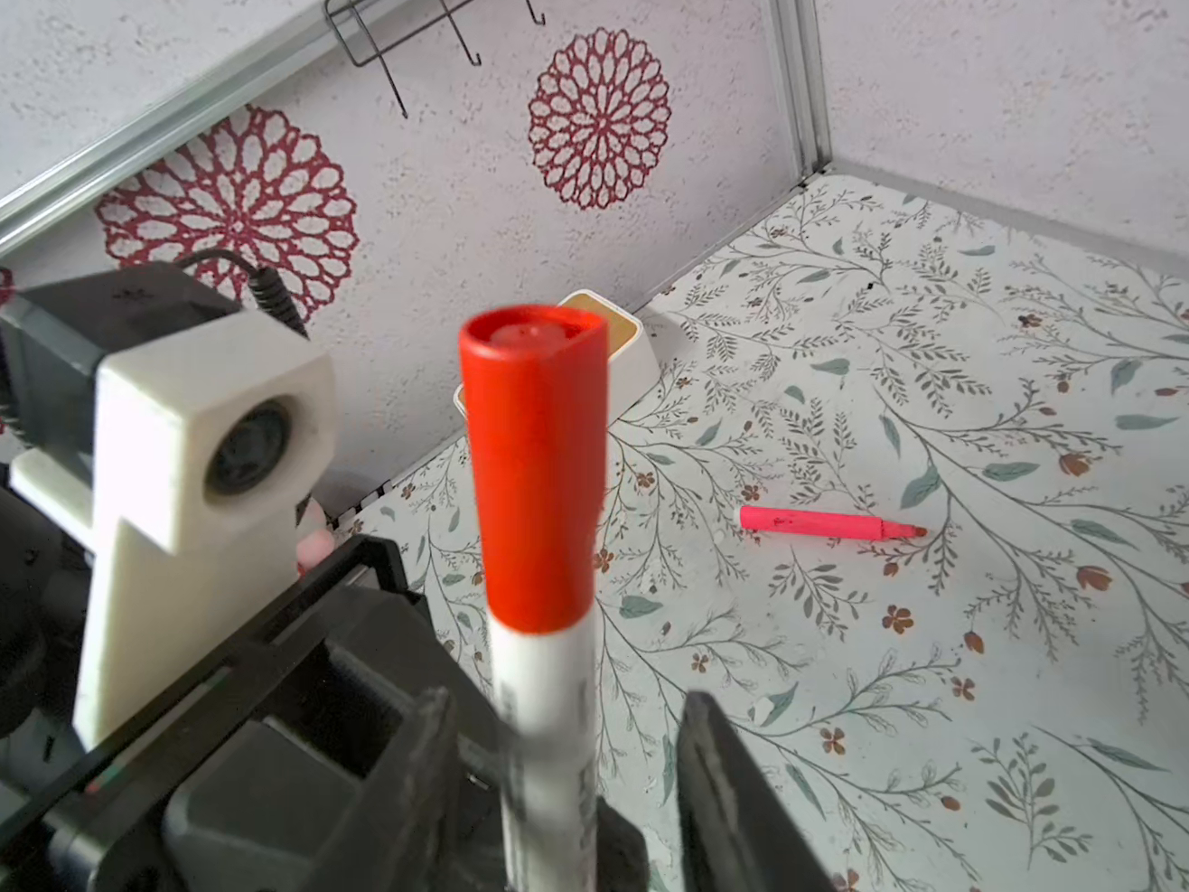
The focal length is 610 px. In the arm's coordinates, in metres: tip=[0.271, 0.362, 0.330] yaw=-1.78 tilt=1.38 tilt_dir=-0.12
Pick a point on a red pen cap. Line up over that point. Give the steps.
Red pen cap: pixel (528, 569)
Spot straight below the gripper: (560, 725)
Offset right in the picture ~ 0.011 m (measured in the arm's xy plane; from this camera angle, the point appears left of the landing spot)
Offset up in the picture ~ 0.001 m
Picture right, in the arm's axes = (cos(yaw), sin(yaw)) = (cos(-1.78), sin(-1.78)) = (-0.208, -0.978)
Picture up, in the arm's axes = (-sin(yaw), cos(yaw)) = (0.978, -0.208)
Move = offset right * picture right + offset up * picture up = 0.011 * (-0.208, -0.978) + 0.001 * (0.978, -0.208) = (-0.001, -0.011) m
Goal = tip + move = (0.271, 0.362) + (-0.001, -0.011) = (0.270, 0.351) m
Length of the move = sqrt((-0.001)**2 + (-0.011)**2) = 0.011 m
Lined up before moving (within 0.02 m)? 0.011 < 0.02, so yes
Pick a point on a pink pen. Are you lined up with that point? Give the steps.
Pink pen: pixel (822, 524)
Spot straight below the gripper: (560, 725)
Offset right in the picture ~ 0.071 m
Offset up in the picture ~ 0.224 m
Picture right, in the arm's axes = (cos(yaw), sin(yaw)) = (cos(-1.78), sin(-1.78)) = (-0.208, -0.978)
Picture up, in the arm's axes = (-sin(yaw), cos(yaw)) = (0.978, -0.208)
Move = offset right * picture right + offset up * picture up = 0.071 * (-0.208, -0.978) + 0.224 * (0.978, -0.208) = (0.204, -0.116) m
Goal = tip + move = (0.271, 0.362) + (0.204, -0.116) = (0.475, 0.246) m
Length of the move = sqrt(0.204**2 + (-0.116)**2) = 0.235 m
Lined up (within 0.02 m)? 0.235 >= 0.02, so no
